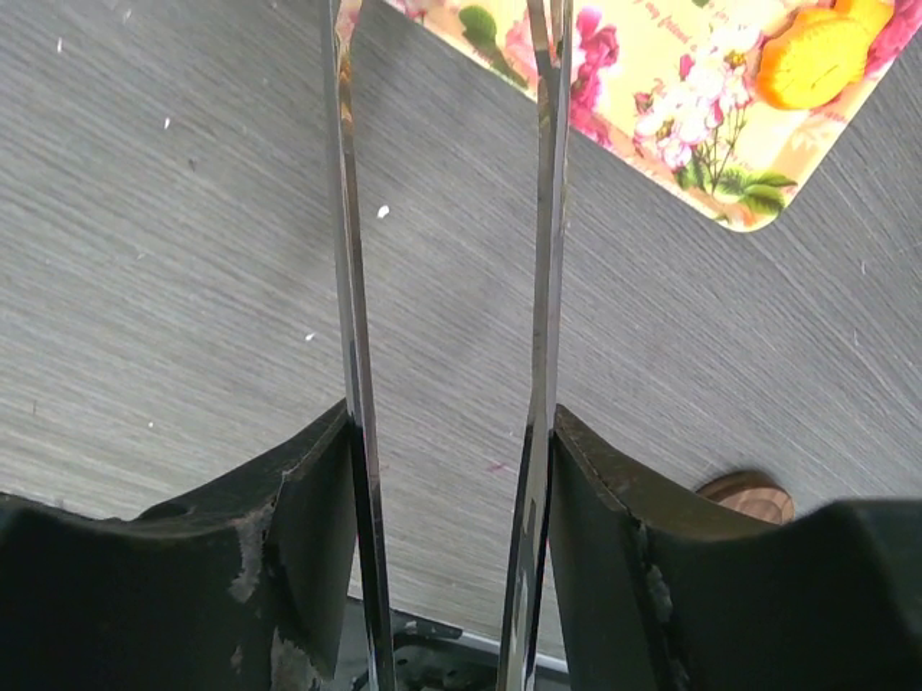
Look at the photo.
(1) Is less or more of the orange fish-shaped pastry found on the photo's left half than on its right half?
Solution: Less
(2) Which half of the picture (left or right) would you mask so that the orange fish-shaped pastry stays visible?
Solution: Left
